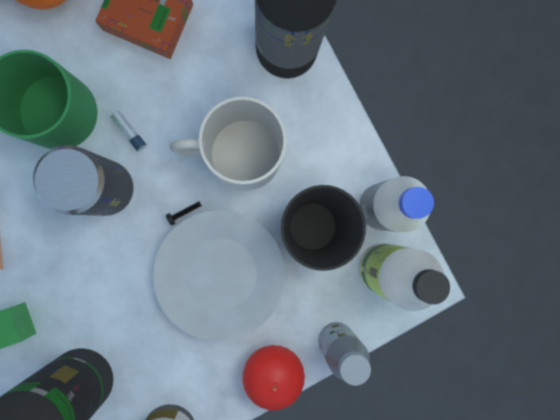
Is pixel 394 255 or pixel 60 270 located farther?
pixel 60 270

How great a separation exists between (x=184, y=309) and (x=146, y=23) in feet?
1.087

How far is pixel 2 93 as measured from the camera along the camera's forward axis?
0.547m

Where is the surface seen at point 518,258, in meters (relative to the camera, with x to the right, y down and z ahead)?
(0.693, 0.142, 1.418)

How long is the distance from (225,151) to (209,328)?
0.211 metres

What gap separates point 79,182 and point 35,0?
22.7cm

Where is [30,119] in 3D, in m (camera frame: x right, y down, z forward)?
(-0.291, -0.105, 0.590)

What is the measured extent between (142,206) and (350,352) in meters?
0.296

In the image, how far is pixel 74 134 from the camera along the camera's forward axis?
0.561 metres

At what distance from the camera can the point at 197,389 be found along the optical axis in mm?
596

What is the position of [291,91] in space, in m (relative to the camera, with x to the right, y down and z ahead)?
(0.015, -0.145, 0.608)

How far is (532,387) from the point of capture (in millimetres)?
1412

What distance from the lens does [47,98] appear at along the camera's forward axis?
59.1cm

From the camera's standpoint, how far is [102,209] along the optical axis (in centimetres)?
52.0

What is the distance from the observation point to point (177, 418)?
0.559 metres

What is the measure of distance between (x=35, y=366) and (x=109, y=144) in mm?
276

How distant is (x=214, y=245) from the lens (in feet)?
1.956

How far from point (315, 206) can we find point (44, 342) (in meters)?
0.360

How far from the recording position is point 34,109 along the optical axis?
591 mm
